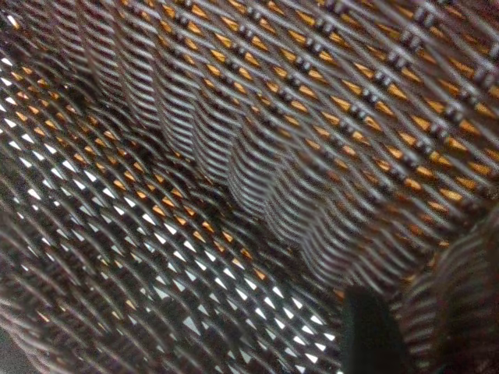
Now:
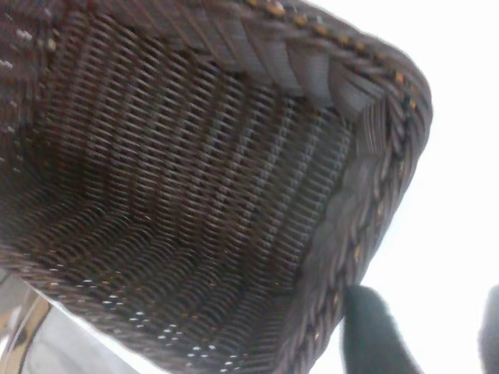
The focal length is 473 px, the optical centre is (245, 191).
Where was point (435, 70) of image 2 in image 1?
out of view
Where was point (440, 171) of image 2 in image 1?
out of view
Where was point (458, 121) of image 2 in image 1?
out of view
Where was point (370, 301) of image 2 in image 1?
on the gripper
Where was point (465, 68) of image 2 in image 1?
out of view
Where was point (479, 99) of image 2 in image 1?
out of view
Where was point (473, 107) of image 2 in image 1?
out of view
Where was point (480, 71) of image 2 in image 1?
out of view
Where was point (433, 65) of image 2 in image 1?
out of view
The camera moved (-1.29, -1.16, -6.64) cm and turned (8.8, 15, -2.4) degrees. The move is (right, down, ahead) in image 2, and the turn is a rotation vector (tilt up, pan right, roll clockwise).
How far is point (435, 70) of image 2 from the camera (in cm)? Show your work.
In image 1: out of view, so can't triangulate
Depth ≈ 35.3 cm
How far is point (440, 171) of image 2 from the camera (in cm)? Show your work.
In image 1: out of view, so can't triangulate
Depth ≈ 36.4 cm
